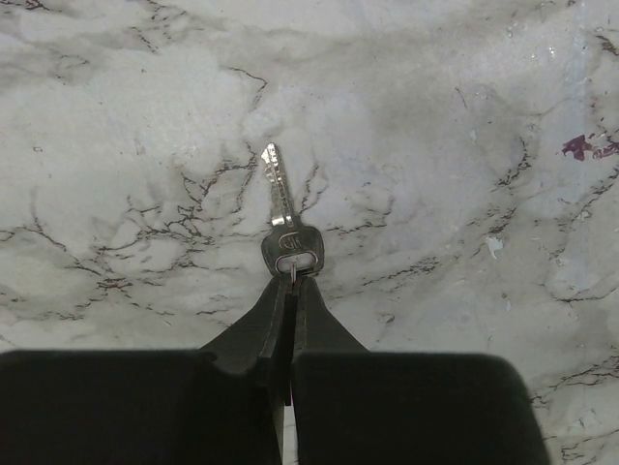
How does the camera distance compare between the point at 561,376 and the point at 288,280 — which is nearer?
the point at 288,280

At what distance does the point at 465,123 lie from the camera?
0.139 meters

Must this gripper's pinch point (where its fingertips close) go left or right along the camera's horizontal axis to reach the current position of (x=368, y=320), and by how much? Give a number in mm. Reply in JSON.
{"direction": "right", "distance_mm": 30}

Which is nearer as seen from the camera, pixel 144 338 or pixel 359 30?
pixel 359 30

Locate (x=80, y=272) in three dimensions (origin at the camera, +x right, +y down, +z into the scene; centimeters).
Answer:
(-9.8, 1.5, 15.9)

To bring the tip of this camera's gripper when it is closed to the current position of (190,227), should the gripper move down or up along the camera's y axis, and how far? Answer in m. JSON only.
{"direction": "up", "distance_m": 0.023}

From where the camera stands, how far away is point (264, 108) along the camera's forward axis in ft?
0.460

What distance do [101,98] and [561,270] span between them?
192 mm

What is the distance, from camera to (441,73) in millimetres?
135

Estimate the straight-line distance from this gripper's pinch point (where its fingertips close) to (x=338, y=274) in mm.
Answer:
19

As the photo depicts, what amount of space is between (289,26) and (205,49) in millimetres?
31

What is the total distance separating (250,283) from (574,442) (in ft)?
0.538

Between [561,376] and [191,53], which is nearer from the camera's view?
[191,53]

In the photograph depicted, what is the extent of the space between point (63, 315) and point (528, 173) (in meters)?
0.201

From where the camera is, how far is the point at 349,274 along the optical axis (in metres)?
0.155

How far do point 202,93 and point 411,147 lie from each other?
0.263 feet

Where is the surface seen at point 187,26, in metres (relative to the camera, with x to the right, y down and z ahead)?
(-0.045, -0.075, 0.134)

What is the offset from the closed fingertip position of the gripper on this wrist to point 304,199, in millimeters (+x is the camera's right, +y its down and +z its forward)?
(3, -34, -1)

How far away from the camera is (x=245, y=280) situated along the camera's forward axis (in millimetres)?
158

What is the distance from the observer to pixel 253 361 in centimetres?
6.7

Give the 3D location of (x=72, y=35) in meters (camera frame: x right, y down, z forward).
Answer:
(-0.087, -0.073, 0.136)

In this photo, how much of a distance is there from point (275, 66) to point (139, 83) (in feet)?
0.167

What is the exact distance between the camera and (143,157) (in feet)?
0.480

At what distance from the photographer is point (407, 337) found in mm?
161

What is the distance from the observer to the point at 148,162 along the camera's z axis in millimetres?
147
